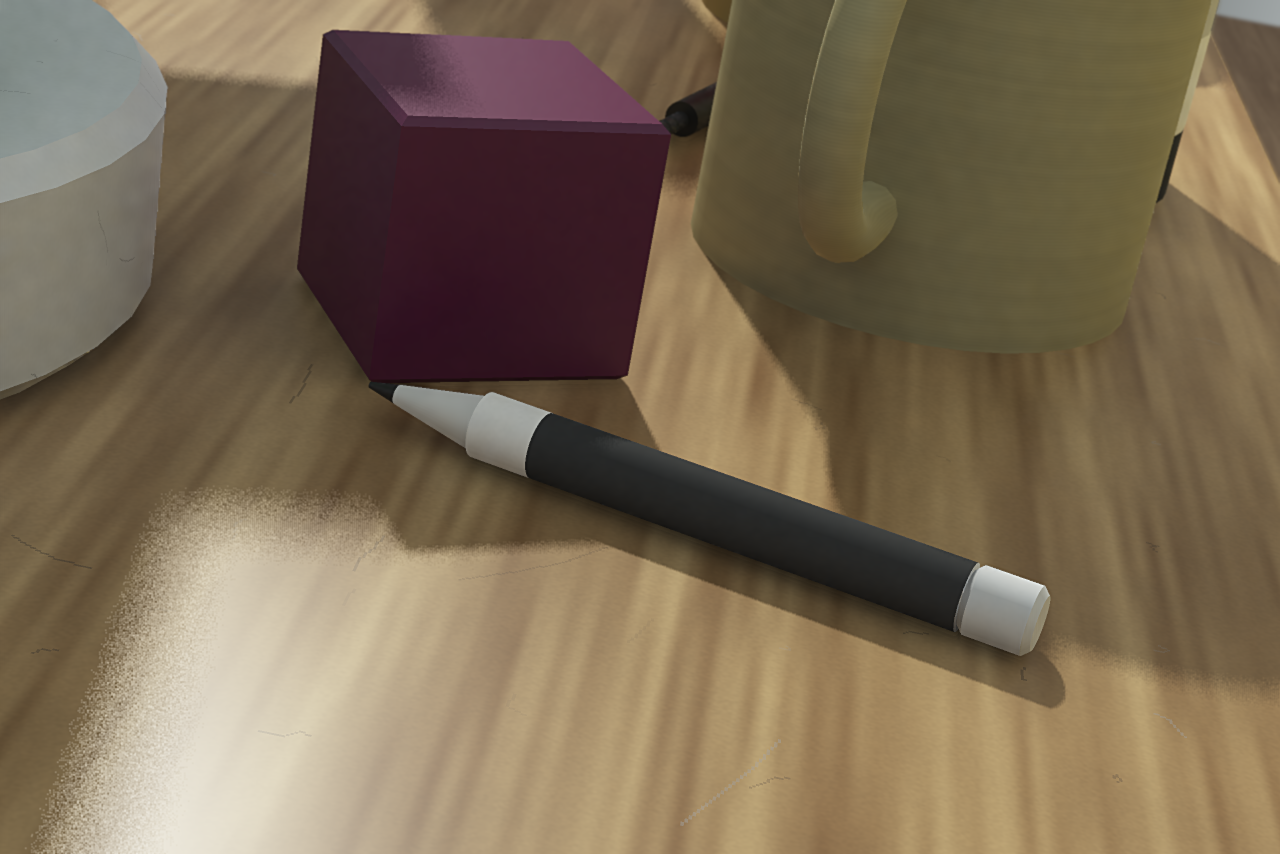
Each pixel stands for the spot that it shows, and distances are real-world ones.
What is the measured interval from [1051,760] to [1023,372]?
121mm

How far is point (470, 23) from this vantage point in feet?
1.685

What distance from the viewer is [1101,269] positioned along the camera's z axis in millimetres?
388

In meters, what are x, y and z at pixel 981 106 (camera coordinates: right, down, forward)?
(0.055, -0.051, 0.365)

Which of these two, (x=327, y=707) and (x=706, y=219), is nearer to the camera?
(x=327, y=707)

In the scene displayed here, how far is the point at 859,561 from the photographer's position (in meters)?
0.293

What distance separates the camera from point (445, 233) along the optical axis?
32.5 centimetres

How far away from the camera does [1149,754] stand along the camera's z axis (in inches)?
10.81

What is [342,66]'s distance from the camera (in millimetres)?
339

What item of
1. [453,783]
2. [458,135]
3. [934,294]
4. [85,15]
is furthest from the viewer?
[934,294]

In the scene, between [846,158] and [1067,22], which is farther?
[1067,22]

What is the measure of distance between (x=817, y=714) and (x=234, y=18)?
270 millimetres

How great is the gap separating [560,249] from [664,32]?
0.697 feet

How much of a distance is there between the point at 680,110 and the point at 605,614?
19.9 cm

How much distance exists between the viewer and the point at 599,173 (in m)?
0.330

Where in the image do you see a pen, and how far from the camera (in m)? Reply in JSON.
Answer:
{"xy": [737, 515], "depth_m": 0.298}

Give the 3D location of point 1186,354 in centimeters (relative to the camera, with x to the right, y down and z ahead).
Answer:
(9.6, -1.3, 39.9)

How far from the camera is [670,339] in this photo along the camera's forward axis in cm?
36.6
